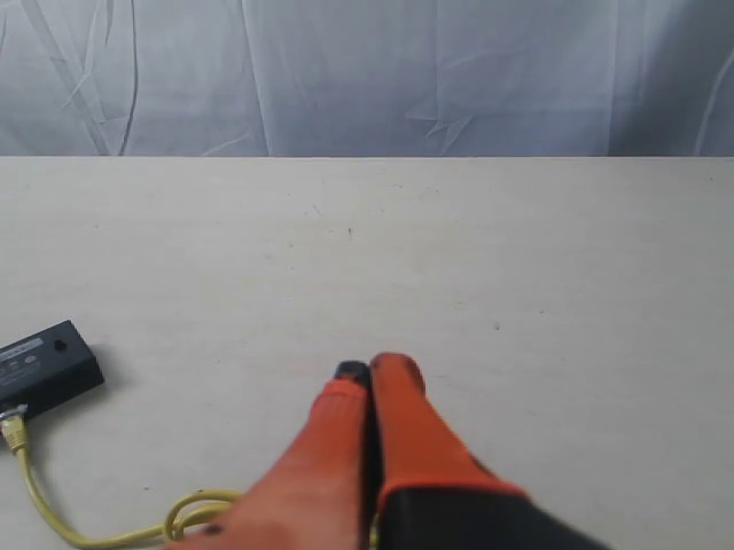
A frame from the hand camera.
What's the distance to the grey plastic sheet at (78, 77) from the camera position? 811 mm
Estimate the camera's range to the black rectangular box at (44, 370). 359 mm
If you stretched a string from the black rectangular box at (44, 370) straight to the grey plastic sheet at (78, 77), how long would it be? 593 mm
